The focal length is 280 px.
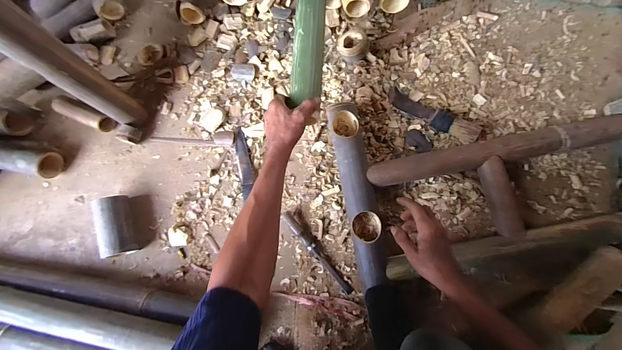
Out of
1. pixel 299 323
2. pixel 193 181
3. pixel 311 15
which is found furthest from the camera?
pixel 193 181

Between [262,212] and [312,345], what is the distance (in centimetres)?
39.2

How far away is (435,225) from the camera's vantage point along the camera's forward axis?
47.0 centimetres

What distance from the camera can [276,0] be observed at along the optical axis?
2.463ft

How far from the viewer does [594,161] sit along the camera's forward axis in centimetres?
64.3

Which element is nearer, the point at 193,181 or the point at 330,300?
the point at 330,300

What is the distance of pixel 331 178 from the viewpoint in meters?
0.69

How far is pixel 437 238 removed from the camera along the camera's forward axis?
45.7cm

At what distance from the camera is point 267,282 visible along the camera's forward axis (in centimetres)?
39.5

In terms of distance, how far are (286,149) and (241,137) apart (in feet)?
0.93

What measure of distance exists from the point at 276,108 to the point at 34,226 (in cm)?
75.6

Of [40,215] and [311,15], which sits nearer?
[311,15]

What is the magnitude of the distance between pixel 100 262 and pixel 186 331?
56.2 cm

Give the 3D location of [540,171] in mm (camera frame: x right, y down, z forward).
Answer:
(542, -8, 651)

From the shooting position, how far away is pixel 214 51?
0.77 m

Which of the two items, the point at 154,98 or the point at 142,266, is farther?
the point at 154,98

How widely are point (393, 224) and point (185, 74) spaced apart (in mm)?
679

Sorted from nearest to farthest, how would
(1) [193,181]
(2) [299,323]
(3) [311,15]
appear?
1. (3) [311,15]
2. (2) [299,323]
3. (1) [193,181]

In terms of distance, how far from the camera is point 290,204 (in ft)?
2.28

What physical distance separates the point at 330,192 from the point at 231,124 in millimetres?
316

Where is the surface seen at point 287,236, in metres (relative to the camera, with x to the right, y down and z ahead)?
(-0.058, 0.151, 0.681)

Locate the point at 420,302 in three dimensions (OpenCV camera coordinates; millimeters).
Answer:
(245, 286, 616)

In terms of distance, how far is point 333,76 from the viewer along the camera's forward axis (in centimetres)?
72.0
